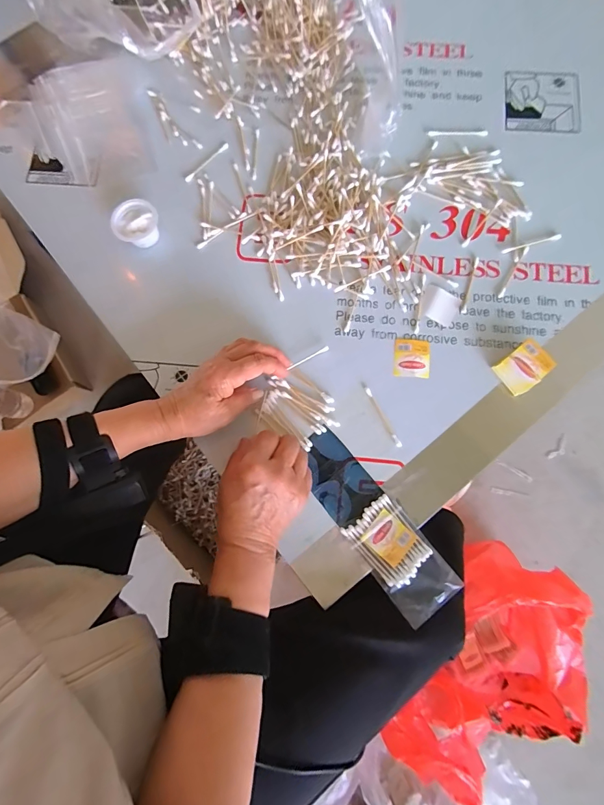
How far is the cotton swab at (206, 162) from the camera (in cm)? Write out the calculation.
Opposite edges: (185, 181), (228, 143)
Real size ≈ 7.3 cm
Size in pixels = sqrt((228 - 185)^2 + (181 - 143)^2) = 57 px
Focal length ≈ 380 px
Distance from the camera = focal length * real size / size in pixels = 380 * 7.3 / 57 = 48.7 cm
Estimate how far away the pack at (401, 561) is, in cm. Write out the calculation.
Opposite edges: (364, 507), (445, 604)
Real size ≈ 12.8 cm
Size in pixels = sqrt((445 - 364)^2 + (604 - 507)^2) = 126 px
Distance from the camera = focal length * real size / size in pixels = 380 * 12.8 / 126 = 38.6 cm
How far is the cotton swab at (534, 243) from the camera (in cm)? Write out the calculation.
Opposite edges: (501, 253), (561, 235)
Real size ≈ 7.4 cm
Size in pixels = sqrt((561 - 501)^2 + (253 - 235)^2) = 63 px
Distance from the camera = focal length * real size / size in pixels = 380 * 7.4 / 63 = 44.6 cm
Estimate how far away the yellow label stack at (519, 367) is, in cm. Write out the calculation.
Opposite edges: (502, 384), (545, 350)
Real size ≈ 6.0 cm
Size in pixels = sqrt((545 - 502)^2 + (384 - 350)^2) = 55 px
Distance from the camera = focal length * real size / size in pixels = 380 * 6.0 / 55 = 41.5 cm
